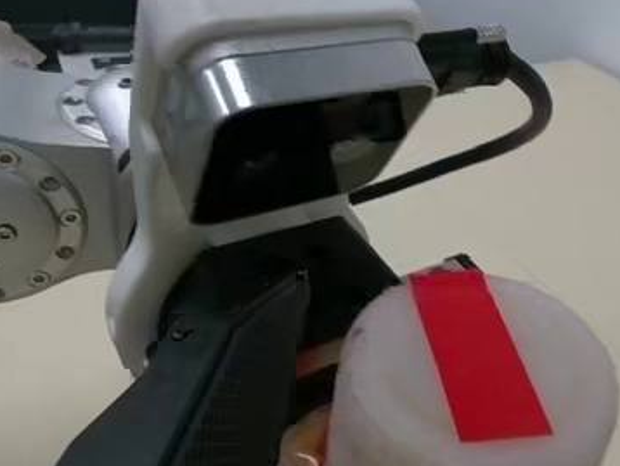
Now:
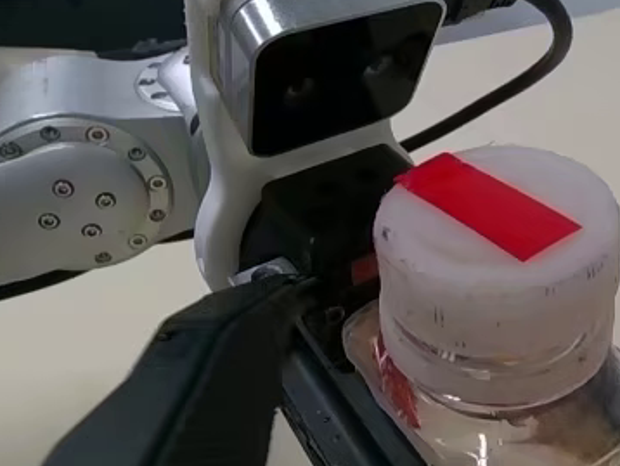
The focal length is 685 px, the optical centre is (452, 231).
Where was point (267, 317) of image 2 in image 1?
on the gripper
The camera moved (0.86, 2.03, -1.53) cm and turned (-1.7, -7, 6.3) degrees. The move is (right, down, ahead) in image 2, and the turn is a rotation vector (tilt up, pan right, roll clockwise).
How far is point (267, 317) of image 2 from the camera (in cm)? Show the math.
Match in image 1: it moves with the camera, so can't triangulate
Depth: about 8.6 cm
